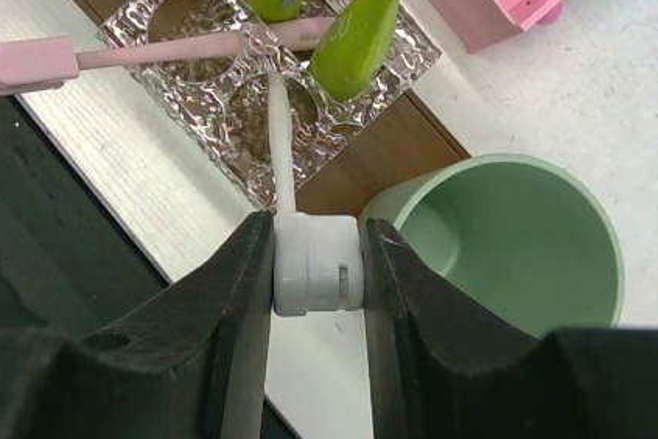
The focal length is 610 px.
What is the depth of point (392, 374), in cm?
8.4
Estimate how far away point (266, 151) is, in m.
0.249
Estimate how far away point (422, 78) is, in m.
0.360
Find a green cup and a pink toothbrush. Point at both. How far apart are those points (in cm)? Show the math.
Green cup: at (507, 226), depth ≈ 27.6 cm
Pink toothbrush: at (10, 69), depth ≈ 18.5 cm
Difference in the image plane ≈ 18.7 cm
Depth difference = 27.6 - 18.5 = 9.1 cm
Total distance = sqrt(difference in the image plane^2 + depth difference^2) = sqrt(18.7^2 + 9.1^2) = 20.8 cm
